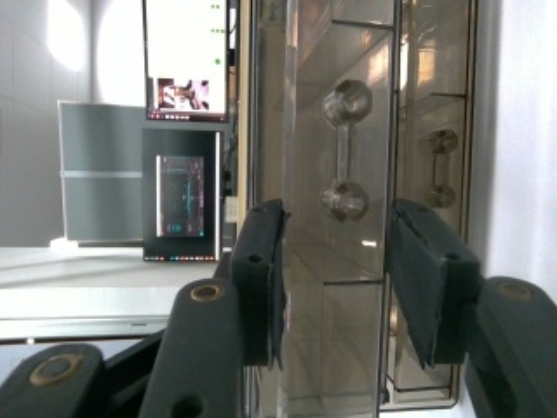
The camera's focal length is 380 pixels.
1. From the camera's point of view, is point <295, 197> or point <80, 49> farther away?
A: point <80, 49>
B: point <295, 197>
A: point <80, 49>
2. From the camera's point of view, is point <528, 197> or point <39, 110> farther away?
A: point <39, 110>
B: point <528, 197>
A: point <39, 110>
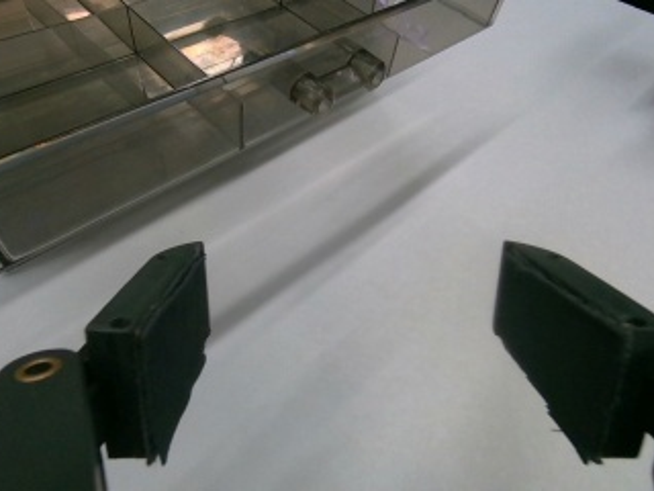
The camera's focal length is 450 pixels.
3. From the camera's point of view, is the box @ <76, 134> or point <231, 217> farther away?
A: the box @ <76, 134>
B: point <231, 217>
B: point <231, 217>
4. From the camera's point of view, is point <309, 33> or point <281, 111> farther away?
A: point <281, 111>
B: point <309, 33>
B: point <309, 33>
